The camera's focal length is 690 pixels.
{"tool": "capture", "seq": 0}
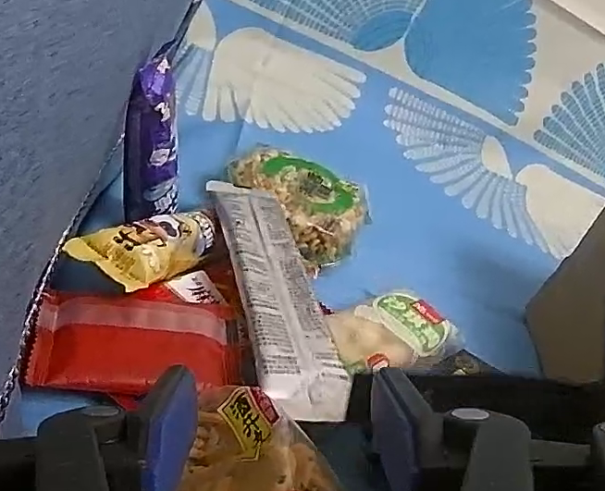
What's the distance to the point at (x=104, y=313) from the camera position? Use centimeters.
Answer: 26.5
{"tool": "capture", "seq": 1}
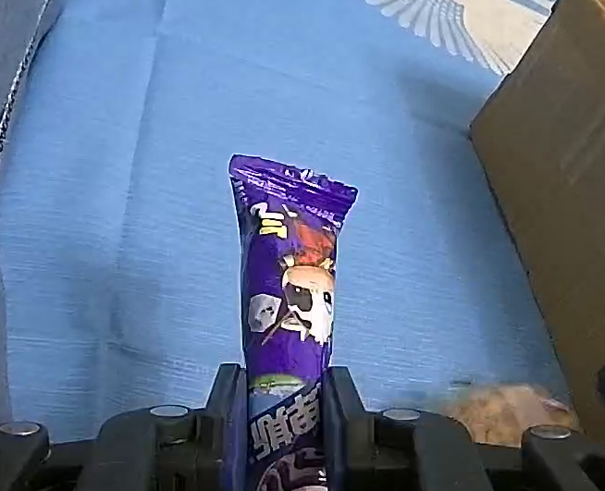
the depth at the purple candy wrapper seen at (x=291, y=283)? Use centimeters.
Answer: 16.7
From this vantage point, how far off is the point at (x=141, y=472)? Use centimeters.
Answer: 8.4
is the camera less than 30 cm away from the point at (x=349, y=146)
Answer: Nope
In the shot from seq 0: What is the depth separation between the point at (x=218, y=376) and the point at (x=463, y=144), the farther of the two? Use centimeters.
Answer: 37.5
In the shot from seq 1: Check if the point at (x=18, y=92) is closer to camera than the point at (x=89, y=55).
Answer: Yep
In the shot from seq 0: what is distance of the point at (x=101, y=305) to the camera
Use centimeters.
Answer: 26.7
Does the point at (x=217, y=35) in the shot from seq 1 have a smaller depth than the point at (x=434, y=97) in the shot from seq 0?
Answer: Yep
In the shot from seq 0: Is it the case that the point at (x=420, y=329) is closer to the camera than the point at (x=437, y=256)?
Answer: Yep
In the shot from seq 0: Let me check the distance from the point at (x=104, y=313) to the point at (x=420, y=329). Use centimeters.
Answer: 15.7
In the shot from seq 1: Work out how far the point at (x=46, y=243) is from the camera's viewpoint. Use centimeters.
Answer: 26.3
